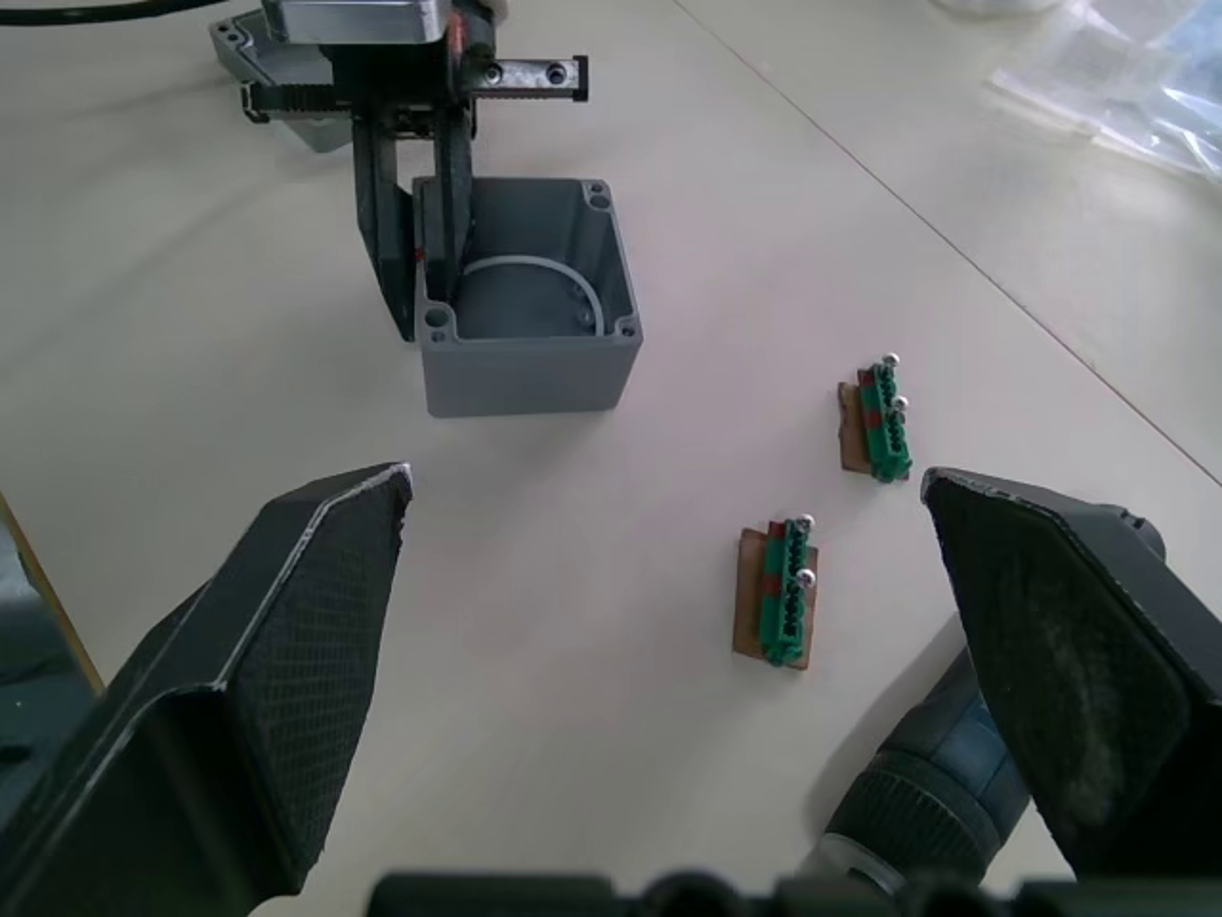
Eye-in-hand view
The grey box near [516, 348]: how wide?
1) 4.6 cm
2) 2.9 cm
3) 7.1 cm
3) 7.1 cm

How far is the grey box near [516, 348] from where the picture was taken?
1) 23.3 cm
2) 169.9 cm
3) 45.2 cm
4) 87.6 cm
1) 23.3 cm

